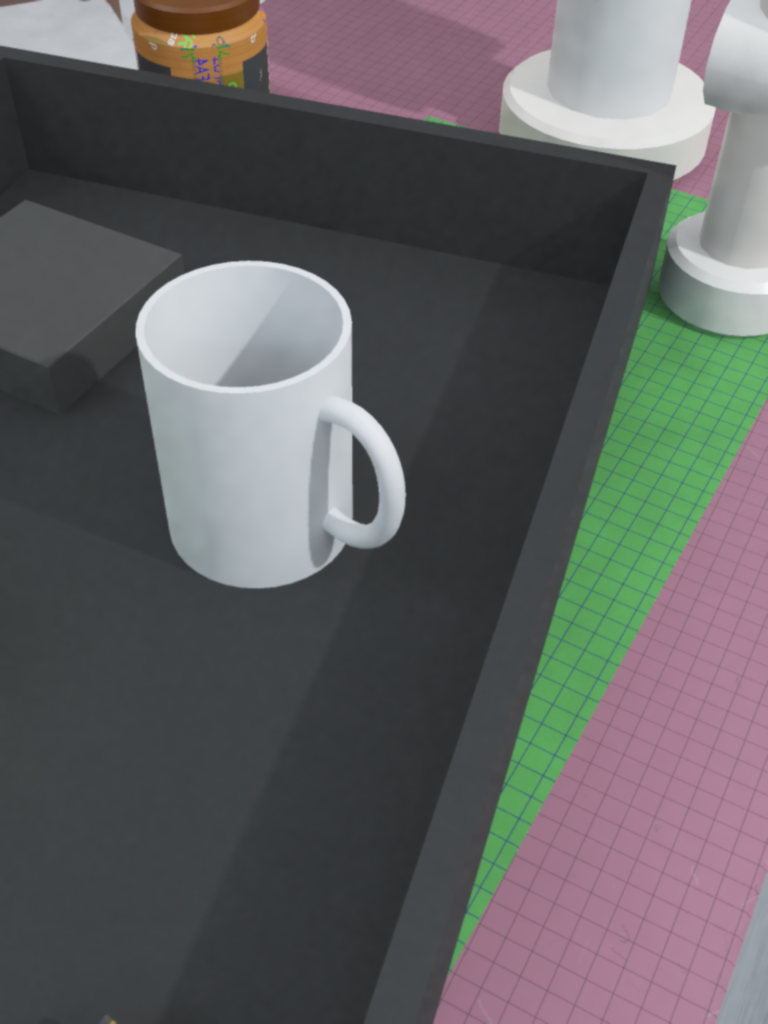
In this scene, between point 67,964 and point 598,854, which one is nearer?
point 67,964

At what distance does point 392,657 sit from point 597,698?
84 mm

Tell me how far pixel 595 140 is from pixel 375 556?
1.103 ft

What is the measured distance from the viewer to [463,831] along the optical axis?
0.34 m

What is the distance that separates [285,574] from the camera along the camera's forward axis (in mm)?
496

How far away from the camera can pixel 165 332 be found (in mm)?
471

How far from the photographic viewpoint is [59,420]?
569mm

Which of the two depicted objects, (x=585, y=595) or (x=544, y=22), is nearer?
(x=585, y=595)

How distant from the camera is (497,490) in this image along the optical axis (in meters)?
0.54

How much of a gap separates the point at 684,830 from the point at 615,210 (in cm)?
33.7

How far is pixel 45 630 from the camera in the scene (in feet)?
1.58

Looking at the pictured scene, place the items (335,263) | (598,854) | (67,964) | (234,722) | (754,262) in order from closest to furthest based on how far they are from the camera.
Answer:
(67,964)
(598,854)
(234,722)
(754,262)
(335,263)

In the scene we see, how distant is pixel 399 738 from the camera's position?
1.471ft

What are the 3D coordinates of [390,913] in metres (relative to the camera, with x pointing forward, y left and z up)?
(0.400, -0.002, -0.137)

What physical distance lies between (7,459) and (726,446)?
13.56 inches

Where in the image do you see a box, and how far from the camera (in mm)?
(70, 301), 584 mm

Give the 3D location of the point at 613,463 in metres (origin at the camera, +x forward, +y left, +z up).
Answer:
(0.559, -0.110, 0.023)

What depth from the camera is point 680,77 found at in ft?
2.49
